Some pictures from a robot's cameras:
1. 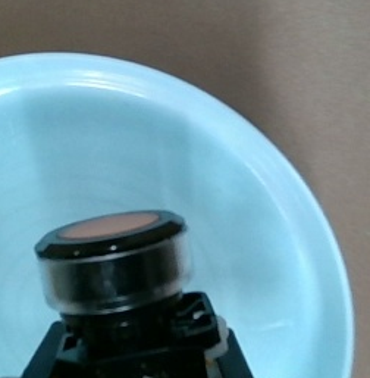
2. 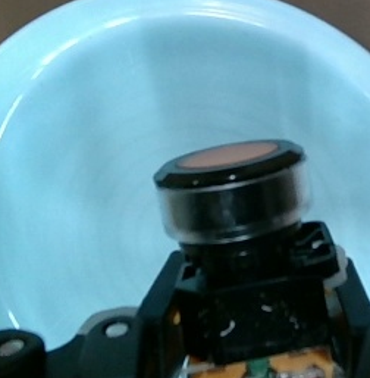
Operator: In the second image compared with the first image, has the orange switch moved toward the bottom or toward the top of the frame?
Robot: Toward the top
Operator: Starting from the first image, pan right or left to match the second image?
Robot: Left
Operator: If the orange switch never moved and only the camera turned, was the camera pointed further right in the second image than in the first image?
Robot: No
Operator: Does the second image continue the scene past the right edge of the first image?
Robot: No
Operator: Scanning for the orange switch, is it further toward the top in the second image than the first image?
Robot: Yes
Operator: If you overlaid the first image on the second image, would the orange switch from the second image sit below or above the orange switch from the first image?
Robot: Above
